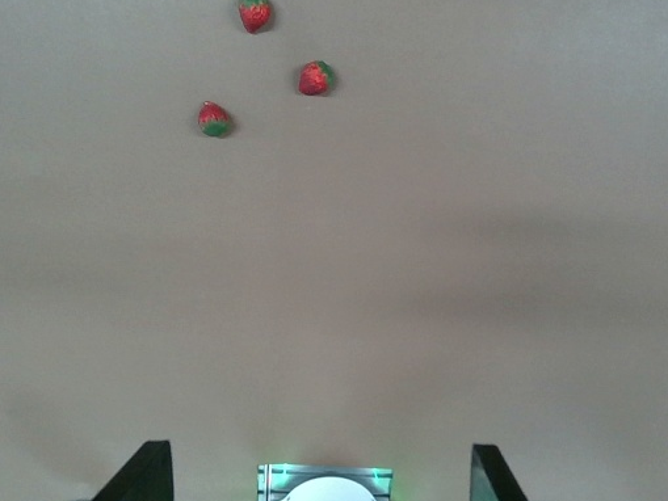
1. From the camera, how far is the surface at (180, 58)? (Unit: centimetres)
55.1 cm
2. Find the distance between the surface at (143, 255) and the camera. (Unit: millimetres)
623 mm
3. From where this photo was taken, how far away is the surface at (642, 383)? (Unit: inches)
26.8 in
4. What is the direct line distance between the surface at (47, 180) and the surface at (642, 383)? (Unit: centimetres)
80.9 cm
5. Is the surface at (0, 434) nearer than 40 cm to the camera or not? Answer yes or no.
no
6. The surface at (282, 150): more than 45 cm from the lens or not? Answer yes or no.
yes
